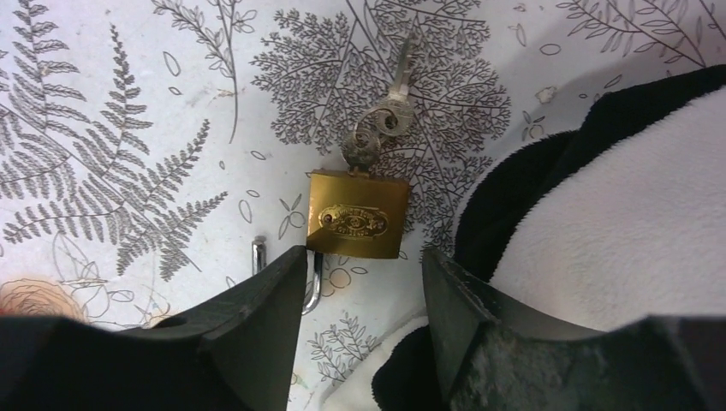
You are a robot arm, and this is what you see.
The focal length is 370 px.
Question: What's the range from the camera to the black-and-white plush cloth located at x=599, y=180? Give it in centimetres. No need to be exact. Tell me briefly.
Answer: Roughly 10 cm.

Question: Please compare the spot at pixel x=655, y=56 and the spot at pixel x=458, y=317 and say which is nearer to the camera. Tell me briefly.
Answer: The spot at pixel x=458, y=317 is closest.

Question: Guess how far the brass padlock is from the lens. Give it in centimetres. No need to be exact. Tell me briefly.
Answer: Roughly 14 cm.

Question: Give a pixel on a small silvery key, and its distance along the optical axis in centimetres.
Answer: x=361, y=147, 14 cm

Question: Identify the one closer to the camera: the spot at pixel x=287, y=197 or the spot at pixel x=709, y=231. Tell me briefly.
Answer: That's the spot at pixel x=709, y=231.

